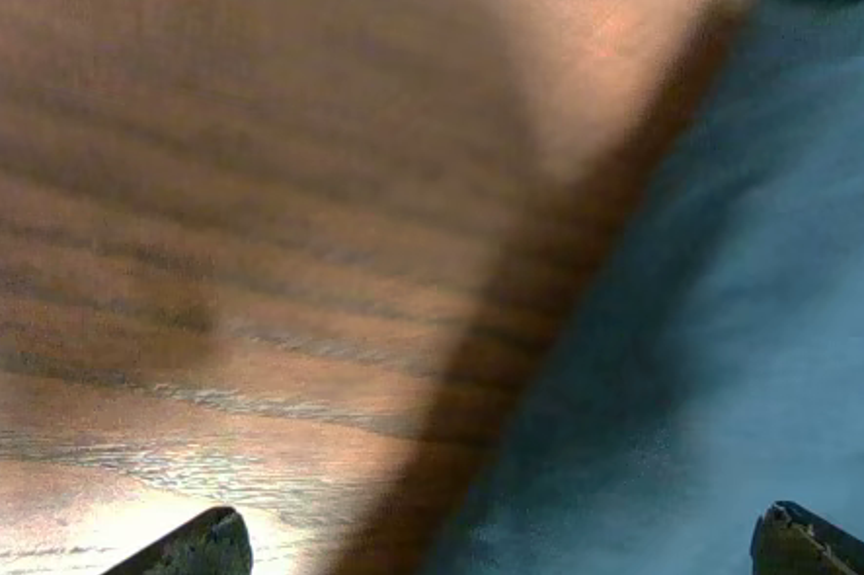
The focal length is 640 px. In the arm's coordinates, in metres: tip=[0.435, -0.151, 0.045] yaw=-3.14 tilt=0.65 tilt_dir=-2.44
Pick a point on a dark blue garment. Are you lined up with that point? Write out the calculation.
Dark blue garment: pixel (831, 351)
Where the gripper would land if it went straight down: (372, 450)
Error right in the picture ≈ 0.103 m
Error up in the picture ≈ 0.022 m
Picture right, in the arm's axes = (cos(yaw), sin(yaw)) = (cos(-3.14), sin(-3.14)) = (-1.000, -0.002)
Picture up, in the arm's axes = (-sin(yaw), cos(yaw)) = (0.002, -1.000)
Move = error right · picture right + error up · picture up = 0.103 · (-1.000, -0.002) + 0.022 · (0.002, -1.000) = (-0.103, -0.022) m
Goal = tip + move = (0.435, -0.151) + (-0.103, -0.022) = (0.332, -0.173) m
Length of the move = √((-0.103)² + (-0.022)²) = 0.105 m
Lined up (within 0.02 m)? 0.105 ≥ 0.02, so no
